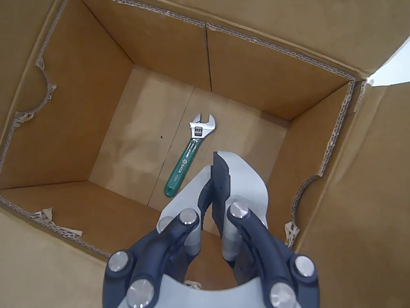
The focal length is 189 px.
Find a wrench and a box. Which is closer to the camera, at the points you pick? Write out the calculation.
Wrench: at (189, 153), depth ≈ 31.0 cm
Box: at (246, 65), depth ≈ 20.3 cm
Depths: 20.3 < 31.0
Closer to the camera: box
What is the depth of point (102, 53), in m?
0.24
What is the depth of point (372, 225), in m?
0.12
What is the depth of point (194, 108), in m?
0.32
